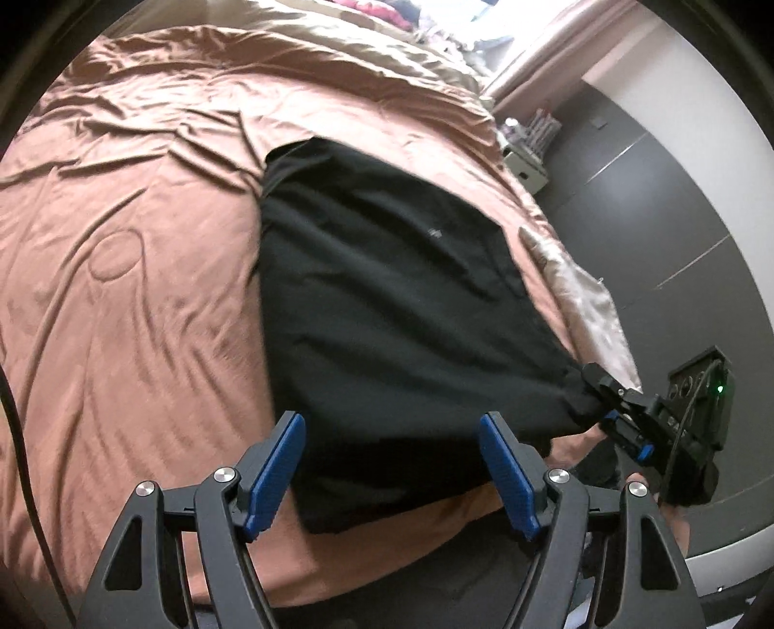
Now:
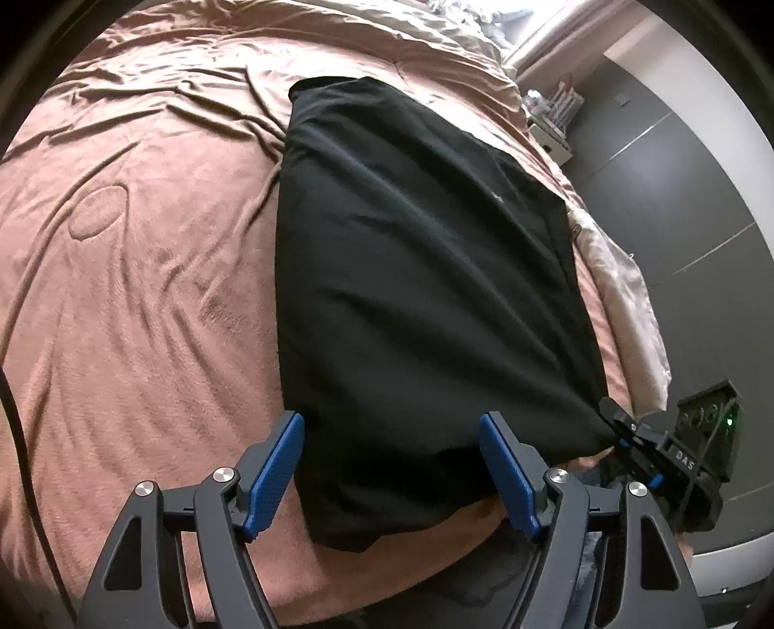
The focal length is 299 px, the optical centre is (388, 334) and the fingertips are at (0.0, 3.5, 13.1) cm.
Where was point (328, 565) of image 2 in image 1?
[318, 552]
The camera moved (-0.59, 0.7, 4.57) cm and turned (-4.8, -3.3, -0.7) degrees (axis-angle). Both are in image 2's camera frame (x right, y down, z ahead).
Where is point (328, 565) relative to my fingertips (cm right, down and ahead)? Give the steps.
Same point in image 1: (318, 552)
Lens distortion: large, but it has little effect on this depth
Corrected for the turn = (318, 552) rotated by (4.8, 3.3, 0.7) degrees = (337, 513)
Shift in y = 513 − 565 = -52 px
Pixels from centre = 513 − 334 = 179 px
Depth = (focal length × move down − pixels from centre × move ahead) ÷ shift = (299 × 0.7 − 179 × 4.57) ÷ (-52) = (209.3 − 818.03) ÷ (-52) = -608.73 ÷ (-52) = 11.7 cm
Right of the camera ≈ -3.1 cm
Down from the camera ≈ 11.8 cm
From the fingertips = (right, down, depth) − fingertips = (-3.1, 11.8, 11.7) − (0.0, 3.5, 13.1) = (-3.1, 8.3, -1.4) cm
Between the fingers? no
